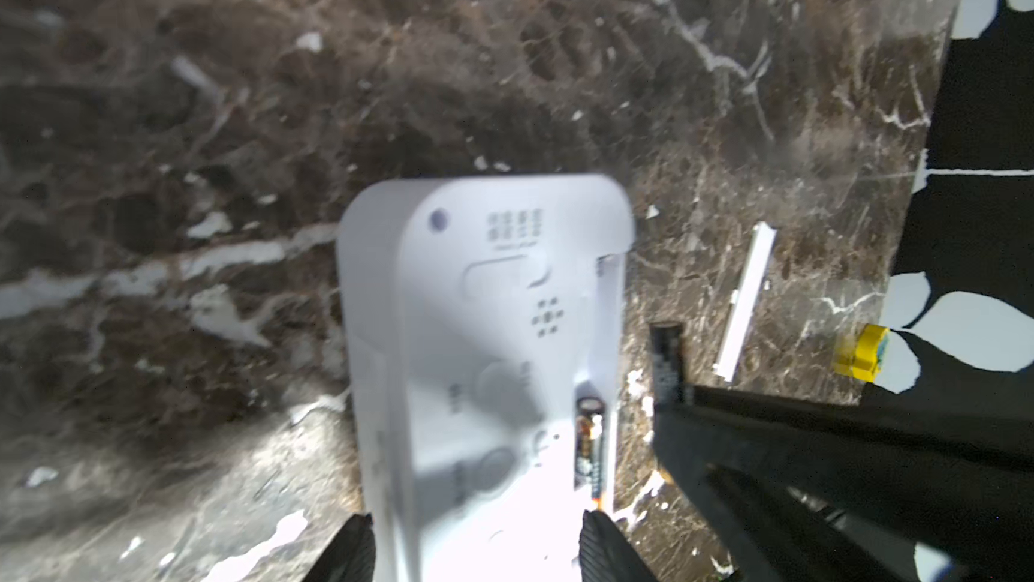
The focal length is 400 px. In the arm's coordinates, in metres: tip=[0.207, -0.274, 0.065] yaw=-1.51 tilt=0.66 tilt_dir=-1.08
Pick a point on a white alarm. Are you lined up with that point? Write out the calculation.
White alarm: pixel (486, 338)
Going straight down, the gripper lands at: (456, 513)
Error right in the image ≈ 0.008 m
Error up in the image ≈ 0.041 m
Image right, in the arm's axes = (cos(yaw), sin(yaw)) = (cos(-1.51), sin(-1.51)) = (0.061, -0.998)
Image up, in the arm's axes = (-sin(yaw), cos(yaw)) = (0.998, 0.061)
Move = error right × image right + error up × image up = 0.008 × (0.061, -0.998) + 0.041 × (0.998, 0.061) = (0.041, -0.005) m
Target = tip + move = (0.207, -0.274) + (0.041, -0.005) = (0.248, -0.279) m
Distance to move = √(0.041² + (-0.005)²) = 0.041 m
Lined up (within 0.02 m)? 0.041 ≥ 0.02, so no
